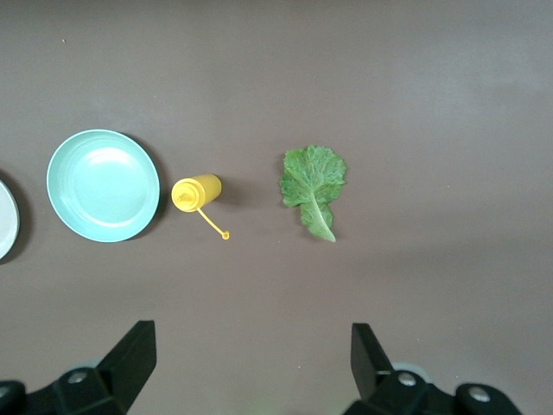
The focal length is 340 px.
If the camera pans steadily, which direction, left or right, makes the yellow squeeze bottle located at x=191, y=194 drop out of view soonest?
right

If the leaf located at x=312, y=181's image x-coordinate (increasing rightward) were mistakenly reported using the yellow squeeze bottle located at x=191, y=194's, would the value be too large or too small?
too small

